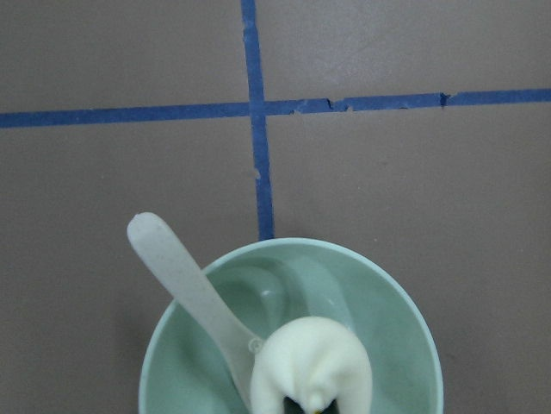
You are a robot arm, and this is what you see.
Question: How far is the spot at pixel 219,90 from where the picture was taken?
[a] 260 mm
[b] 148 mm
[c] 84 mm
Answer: a

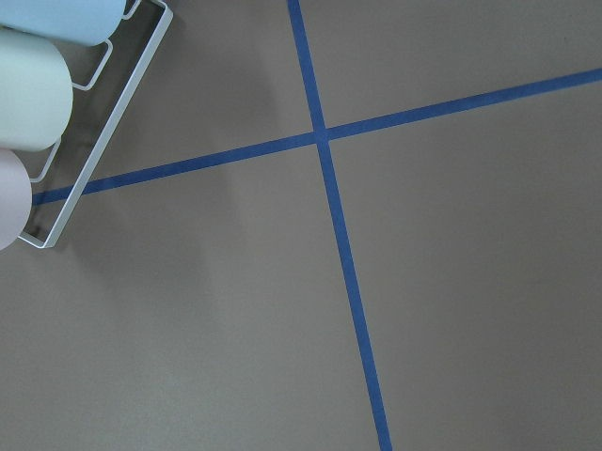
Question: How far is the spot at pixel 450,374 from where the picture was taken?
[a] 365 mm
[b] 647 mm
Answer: a

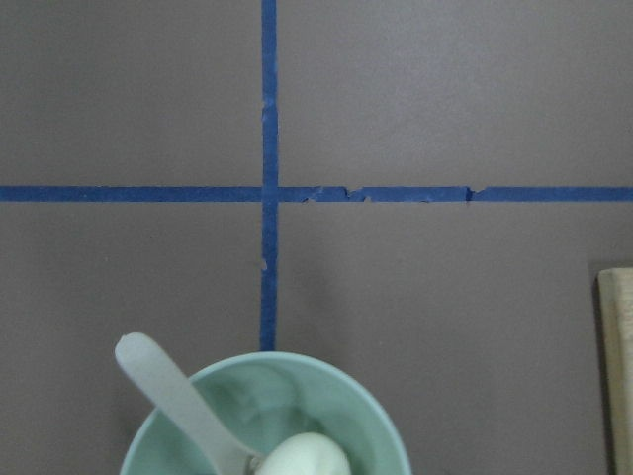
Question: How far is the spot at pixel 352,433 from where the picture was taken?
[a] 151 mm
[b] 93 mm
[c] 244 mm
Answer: c

